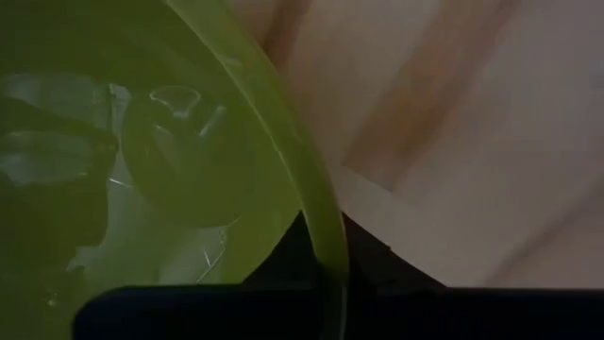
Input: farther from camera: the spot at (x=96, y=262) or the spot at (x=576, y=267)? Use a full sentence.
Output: Between the spot at (x=96, y=262) and the spot at (x=576, y=267), the greater distance from the camera belongs to the spot at (x=96, y=262).
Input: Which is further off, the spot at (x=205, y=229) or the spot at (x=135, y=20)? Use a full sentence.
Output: Between the spot at (x=205, y=229) and the spot at (x=135, y=20), the more distant from the lens is the spot at (x=205, y=229).
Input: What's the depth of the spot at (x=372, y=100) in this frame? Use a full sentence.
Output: Seen from the camera, the spot at (x=372, y=100) lies at a depth of 13.0 cm.
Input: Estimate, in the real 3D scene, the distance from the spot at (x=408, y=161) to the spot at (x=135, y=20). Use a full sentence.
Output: The distance of the spot at (x=408, y=161) from the spot at (x=135, y=20) is about 13.1 cm.
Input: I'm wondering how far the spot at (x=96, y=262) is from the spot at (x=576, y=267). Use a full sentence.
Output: distance from the spot at (x=576, y=267) to the spot at (x=96, y=262) is roughly 23.9 cm
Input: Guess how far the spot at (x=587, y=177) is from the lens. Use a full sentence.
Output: Seen from the camera, the spot at (x=587, y=177) lies at a depth of 12.2 cm.
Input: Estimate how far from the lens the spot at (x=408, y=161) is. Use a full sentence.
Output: The spot at (x=408, y=161) has a depth from the camera of 13.6 cm.
